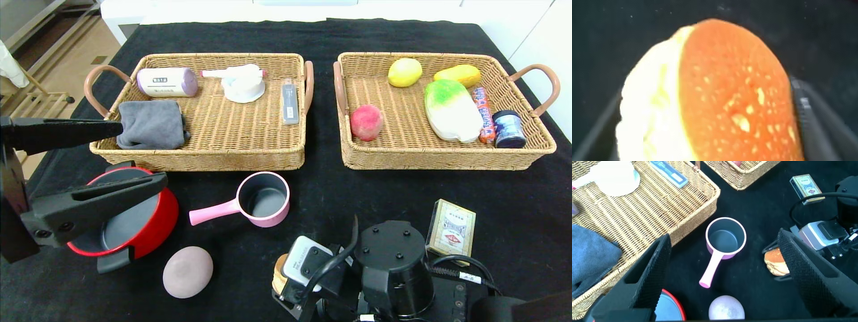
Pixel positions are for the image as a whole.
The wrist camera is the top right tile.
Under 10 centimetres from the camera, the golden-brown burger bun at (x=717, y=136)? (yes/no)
Yes.
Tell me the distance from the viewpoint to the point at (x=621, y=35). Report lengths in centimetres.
Roughly 13.9 centimetres.
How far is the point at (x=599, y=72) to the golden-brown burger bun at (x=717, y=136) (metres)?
Roughly 0.090 metres.
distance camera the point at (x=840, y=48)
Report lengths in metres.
Roughly 0.137 metres.
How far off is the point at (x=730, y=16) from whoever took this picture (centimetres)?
Roughly 14.2 centimetres.
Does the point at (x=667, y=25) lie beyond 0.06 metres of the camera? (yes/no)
Yes.
